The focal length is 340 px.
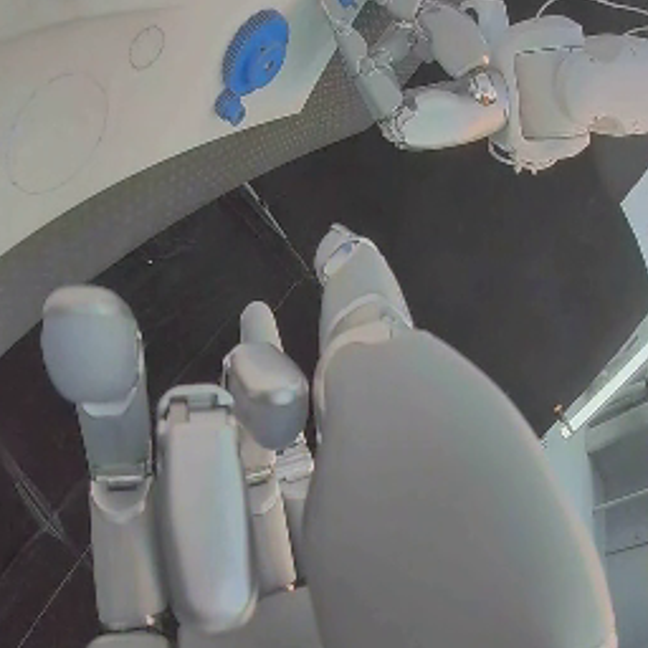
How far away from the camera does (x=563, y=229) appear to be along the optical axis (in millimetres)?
921

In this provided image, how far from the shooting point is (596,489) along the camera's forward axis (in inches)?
86.49

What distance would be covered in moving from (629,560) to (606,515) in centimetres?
39.8

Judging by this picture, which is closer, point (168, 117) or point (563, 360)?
point (168, 117)

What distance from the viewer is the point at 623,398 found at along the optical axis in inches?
91.24

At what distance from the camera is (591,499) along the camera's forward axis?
82.35 inches

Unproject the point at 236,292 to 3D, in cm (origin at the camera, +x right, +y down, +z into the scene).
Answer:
(-24.0, -7.2, 93.3)

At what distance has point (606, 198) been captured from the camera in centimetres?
86.2

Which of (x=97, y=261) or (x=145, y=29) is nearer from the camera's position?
(x=145, y=29)

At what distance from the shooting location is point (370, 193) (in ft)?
3.57

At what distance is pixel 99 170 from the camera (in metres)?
0.20

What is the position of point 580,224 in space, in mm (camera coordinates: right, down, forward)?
(815, -285, 900)

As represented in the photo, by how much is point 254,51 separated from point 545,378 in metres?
1.15

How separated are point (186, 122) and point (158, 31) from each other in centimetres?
8.7

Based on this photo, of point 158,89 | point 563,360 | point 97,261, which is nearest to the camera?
point 158,89

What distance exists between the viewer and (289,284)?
3.396 ft

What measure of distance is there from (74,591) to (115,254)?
0.62 meters

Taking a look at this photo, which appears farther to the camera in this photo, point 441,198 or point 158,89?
point 441,198

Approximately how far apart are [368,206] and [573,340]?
776 millimetres

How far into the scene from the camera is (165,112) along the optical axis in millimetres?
221

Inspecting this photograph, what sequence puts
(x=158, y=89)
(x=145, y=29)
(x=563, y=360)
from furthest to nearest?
(x=563, y=360) → (x=158, y=89) → (x=145, y=29)

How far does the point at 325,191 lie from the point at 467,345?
2.037 feet

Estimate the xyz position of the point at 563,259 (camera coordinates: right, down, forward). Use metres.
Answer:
(0.762, -0.189, 0.934)
